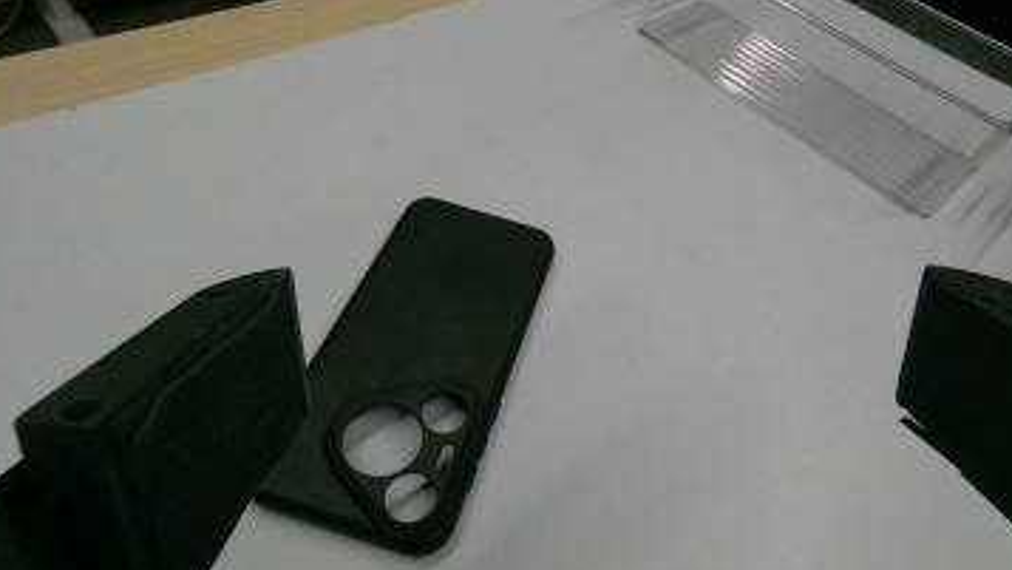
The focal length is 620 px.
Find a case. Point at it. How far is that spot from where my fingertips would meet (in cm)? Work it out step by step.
Where the fingertips would meet: pixel (620, 324), depth ≈ 11.2 cm
Case: pixel (420, 347), depth ≈ 25.7 cm
Ahead = object depth − fingertip depth = 25.7 − 11.2 = 14.5 cm
Right of the fingertips ≈ -6.9 cm
Down from the fingertips ≈ 1.8 cm
Distance = √(ahead² + right² + down²) = √(14.5² + (-6.9)² + 1.8²) = 16.2 cm
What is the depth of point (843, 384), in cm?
29.3
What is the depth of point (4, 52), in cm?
129.7
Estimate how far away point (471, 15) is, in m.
0.452
